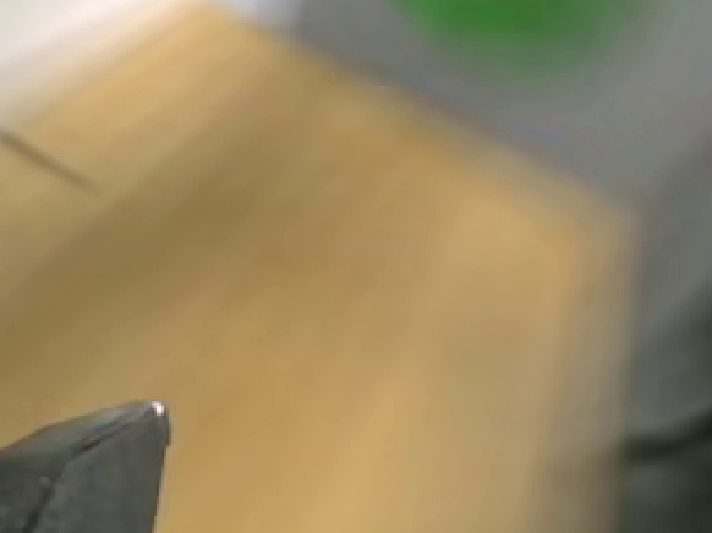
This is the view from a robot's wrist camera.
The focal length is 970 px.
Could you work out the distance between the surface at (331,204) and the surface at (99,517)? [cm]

Straight line: 39.9 cm.

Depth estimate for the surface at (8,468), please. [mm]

Looks like 78 mm.

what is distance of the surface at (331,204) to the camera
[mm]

It's about 477 mm away.

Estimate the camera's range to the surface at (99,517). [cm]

It's about 8.1 cm away.

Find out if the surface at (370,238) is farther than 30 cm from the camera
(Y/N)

Y.

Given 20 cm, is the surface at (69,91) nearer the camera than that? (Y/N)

N.

